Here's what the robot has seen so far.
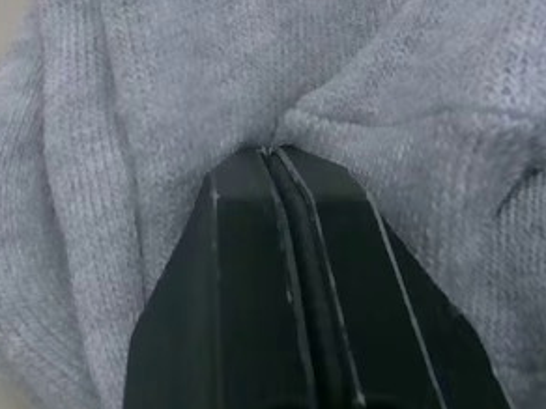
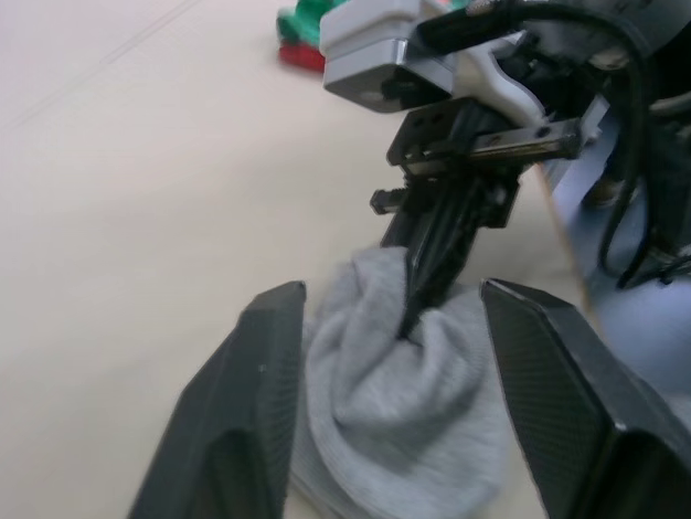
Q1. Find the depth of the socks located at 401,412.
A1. approx. 0.131 m

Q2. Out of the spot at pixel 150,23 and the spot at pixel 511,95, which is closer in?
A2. the spot at pixel 511,95

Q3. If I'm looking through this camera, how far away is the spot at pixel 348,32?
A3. approx. 0.158 m

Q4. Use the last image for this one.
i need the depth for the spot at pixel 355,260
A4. approx. 0.179 m

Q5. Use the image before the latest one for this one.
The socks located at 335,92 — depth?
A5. approx. 0.096 m

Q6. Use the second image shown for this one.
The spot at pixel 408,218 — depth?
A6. approx. 0.196 m

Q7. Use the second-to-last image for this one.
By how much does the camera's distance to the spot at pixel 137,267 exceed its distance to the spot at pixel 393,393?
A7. approx. 0.029 m

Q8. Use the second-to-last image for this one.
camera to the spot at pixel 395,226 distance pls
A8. approx. 0.086 m

